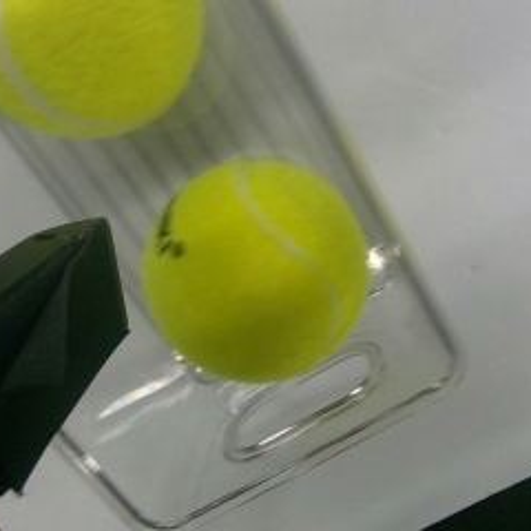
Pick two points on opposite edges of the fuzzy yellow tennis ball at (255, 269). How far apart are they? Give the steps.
True span: about 5.8 cm
Opposite edges: (157, 221), (357, 320)
Apparent span = sqrt((357 - 157)^2 + (320 - 221)^2) = 223 px
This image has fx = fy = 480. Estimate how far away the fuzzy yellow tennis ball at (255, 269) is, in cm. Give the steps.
Depth = focal length * true span / apparent span = 480 * 5.8 / 223 = 12.5 cm
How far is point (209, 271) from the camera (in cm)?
11.4
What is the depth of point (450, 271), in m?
0.19
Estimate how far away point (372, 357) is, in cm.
19.9
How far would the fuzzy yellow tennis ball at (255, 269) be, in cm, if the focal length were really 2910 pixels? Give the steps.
Depth = focal length * true span / apparent span = 2910 * 5.8 / 223 = 75.7 cm
